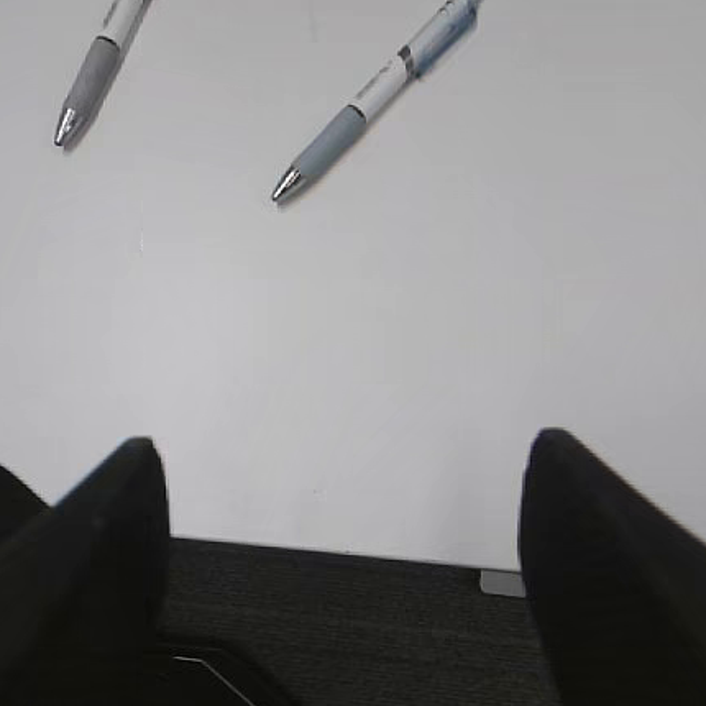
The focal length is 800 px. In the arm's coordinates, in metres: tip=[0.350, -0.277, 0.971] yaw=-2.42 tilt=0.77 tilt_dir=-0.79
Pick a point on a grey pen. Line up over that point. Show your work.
Grey pen: pixel (457, 17)
Going straight down, the gripper lands at: (369, 564)
Offset right in the image ≈ 0.044 m
Offset up in the image ≈ 0.236 m
Image right, in the arm's axes = (cos(yaw), sin(yaw)) = (cos(-2.42), sin(-2.42)) = (-0.751, -0.661)
Image up, in the arm's axes = (-sin(yaw), cos(yaw)) = (0.661, -0.751)
Move = offset right × image right + offset up × image up = 0.044 × (-0.751, -0.661) + 0.236 × (0.661, -0.751) = (0.123, -0.206) m
Goal = tip + move = (0.350, -0.277) + (0.123, -0.206) = (0.473, -0.483) m
Distance to move = √(0.123² + (-0.206)²) = 0.240 m
Lined up to begin with (within 0.02 m)? 0.240 ≥ 0.02, so no
